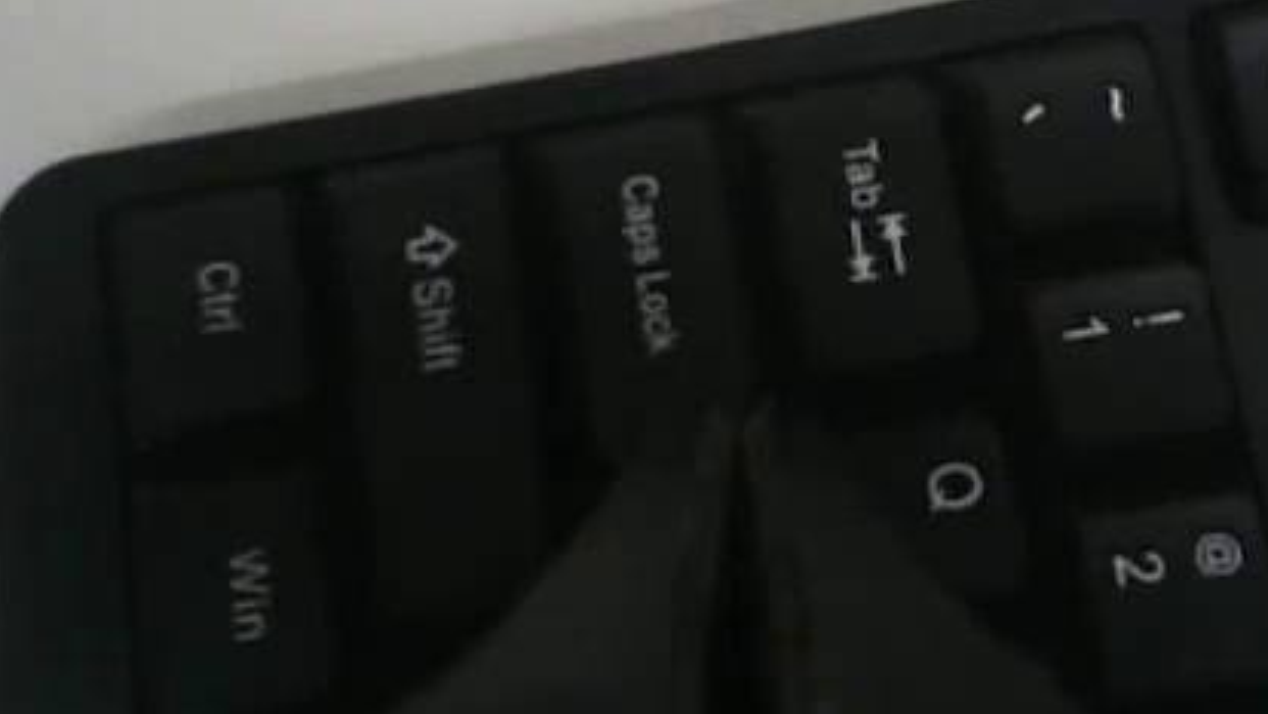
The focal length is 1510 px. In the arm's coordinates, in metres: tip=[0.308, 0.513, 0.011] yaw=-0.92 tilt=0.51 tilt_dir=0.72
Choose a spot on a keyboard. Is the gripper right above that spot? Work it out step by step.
Keyboard: pixel (1165, 283)
Spot straight below the gripper: (737, 572)
Error right in the picture ≈ 0.034 m
Error up in the picture ≈ 0.025 m
Picture right, in the arm's axes = (cos(yaw), sin(yaw)) = (cos(-0.92), sin(-0.92)) = (0.606, -0.796)
Picture up, in the arm's axes = (-sin(yaw), cos(yaw)) = (0.796, 0.606)
Move = error right × picture right + error up × picture up = 0.034 × (0.606, -0.796) + 0.025 × (0.796, 0.606) = (0.041, -0.012) m
Target = tip + move = (0.308, 0.513) + (0.041, -0.012) = (0.349, 0.501) m
Distance to move = √(0.041² + (-0.012)²) = 0.043 m
Lined up (within 0.02 m)? 0.043 ≥ 0.02, so no
